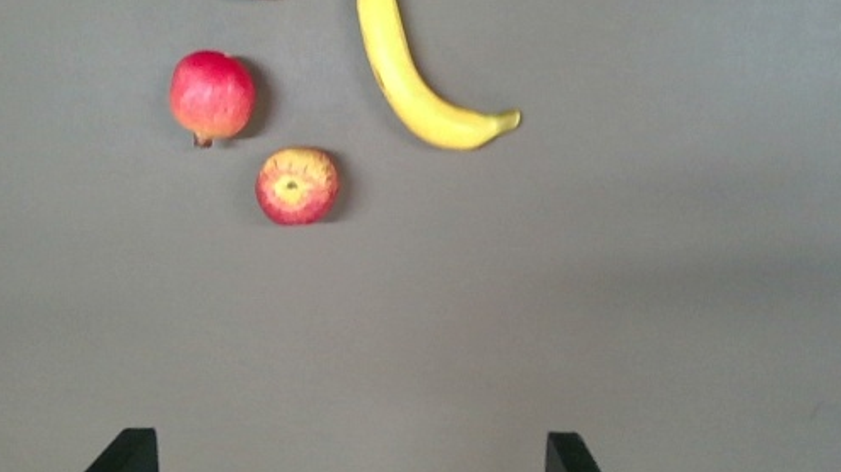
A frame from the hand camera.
1. I'm wondering whether the apple seen at (298, 177) is less wide than 5 centimeters. Reply YES or NO.
NO
